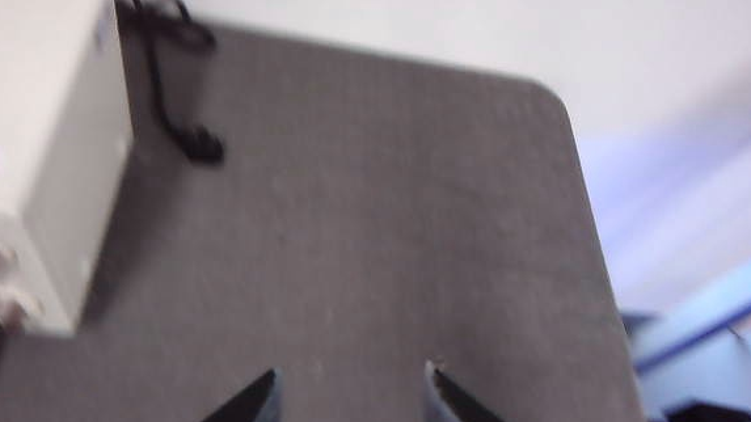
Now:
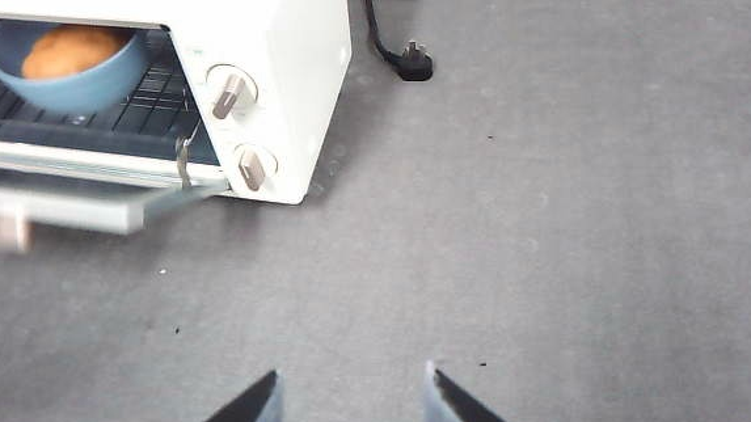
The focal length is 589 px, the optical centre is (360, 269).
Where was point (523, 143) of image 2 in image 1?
[313, 248]
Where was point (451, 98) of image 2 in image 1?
[243, 190]
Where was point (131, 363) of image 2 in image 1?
out of view
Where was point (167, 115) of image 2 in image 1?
out of view
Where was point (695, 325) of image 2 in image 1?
out of view
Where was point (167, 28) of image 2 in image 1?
out of view
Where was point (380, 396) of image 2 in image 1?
out of view
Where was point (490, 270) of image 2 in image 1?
hidden
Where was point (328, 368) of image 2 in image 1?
out of view
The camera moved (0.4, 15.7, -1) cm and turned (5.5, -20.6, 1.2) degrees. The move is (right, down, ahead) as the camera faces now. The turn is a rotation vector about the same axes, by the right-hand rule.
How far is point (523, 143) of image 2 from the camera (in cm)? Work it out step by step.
Match in image 1: (313, 248)
Lens distortion: small
With the camera's turn undone = (313, 248) rotated by (-5.5, 20.6, -1.2) degrees = (530, 304)
Parallax in y = 304 − 143 = 161 px
Pixels from centre = 304 − 269 = 35 px
Depth = (focal length × move down − pixels from centre × move ahead) / parallax = (589 × 15.7 − 35 × (-1)) / 161 = (9247.3 − (-35)) / 161 = 9282.3 / 161 = 57.7 cm
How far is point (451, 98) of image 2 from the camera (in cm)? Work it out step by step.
Match in image 1: (243, 190)
Lens distortion: small
With the camera's turn undone = (243, 190) rotated by (-5.5, 20.6, -1.2) degrees = (456, 248)
Parallax in y = 248 − 98 = 150 px
Pixels from centre = 248 − 269 = -21 px
Depth = (focal length × move down − pixels from centre × move ahead) / parallax = (589 × 15.7 − (-21) × (-1)) / 150 = (9247.3 − 21) / 150 = 9226.3 / 150 = 61.5 cm
